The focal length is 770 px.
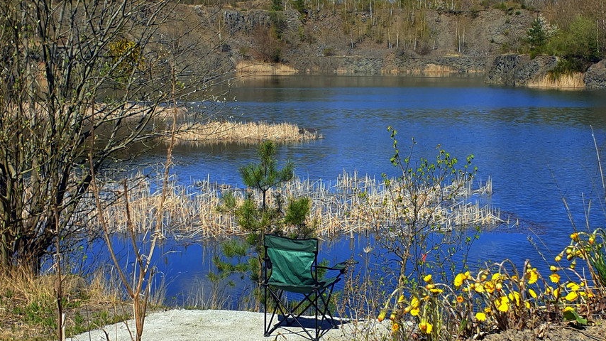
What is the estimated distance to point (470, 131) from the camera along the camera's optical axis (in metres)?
29.0

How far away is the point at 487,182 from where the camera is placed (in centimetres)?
1791

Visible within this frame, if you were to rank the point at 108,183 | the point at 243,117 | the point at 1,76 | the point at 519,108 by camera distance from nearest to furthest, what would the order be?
1. the point at 1,76
2. the point at 108,183
3. the point at 243,117
4. the point at 519,108

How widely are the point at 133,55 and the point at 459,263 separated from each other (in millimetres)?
5787

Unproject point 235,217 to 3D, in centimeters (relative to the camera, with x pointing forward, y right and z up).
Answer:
(1088, -95, -66)

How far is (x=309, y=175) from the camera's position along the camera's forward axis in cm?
1949

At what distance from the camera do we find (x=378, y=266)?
9688 mm

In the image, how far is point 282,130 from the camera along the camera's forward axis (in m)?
27.5

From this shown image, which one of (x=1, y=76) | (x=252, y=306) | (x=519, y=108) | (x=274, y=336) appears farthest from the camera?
(x=519, y=108)

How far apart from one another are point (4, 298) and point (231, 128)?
19152mm

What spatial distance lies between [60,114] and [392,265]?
5.46 m

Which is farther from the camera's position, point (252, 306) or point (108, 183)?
point (108, 183)

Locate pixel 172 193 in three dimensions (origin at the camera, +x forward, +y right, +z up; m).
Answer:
(16.42, -2.74, -0.50)

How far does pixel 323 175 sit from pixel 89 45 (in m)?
11.8

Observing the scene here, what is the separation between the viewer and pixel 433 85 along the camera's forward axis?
6355cm

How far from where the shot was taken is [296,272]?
7.31 metres

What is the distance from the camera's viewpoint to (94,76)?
827cm

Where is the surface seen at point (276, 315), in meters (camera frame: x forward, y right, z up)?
(7.53, -0.26, -1.42)

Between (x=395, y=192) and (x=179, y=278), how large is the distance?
4715 millimetres

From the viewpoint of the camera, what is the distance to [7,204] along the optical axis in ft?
26.8

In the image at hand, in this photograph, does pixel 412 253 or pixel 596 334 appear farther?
pixel 412 253

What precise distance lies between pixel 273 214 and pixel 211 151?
557 inches
